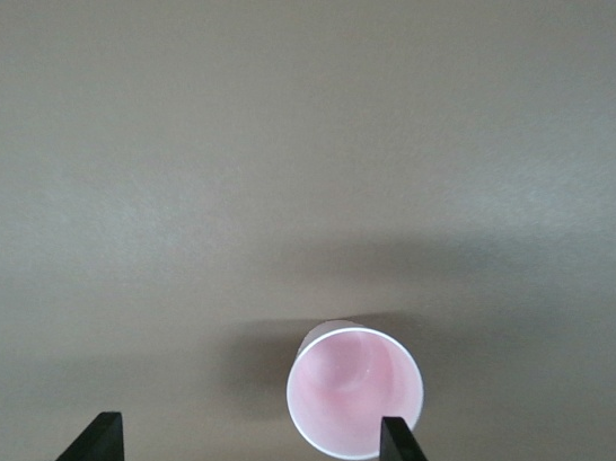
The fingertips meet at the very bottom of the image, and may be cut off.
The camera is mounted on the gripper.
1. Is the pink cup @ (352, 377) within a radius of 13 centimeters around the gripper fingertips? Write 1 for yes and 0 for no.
0
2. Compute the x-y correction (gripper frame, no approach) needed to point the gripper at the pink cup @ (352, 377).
right: 6.4 centimeters; down: 2.7 centimeters
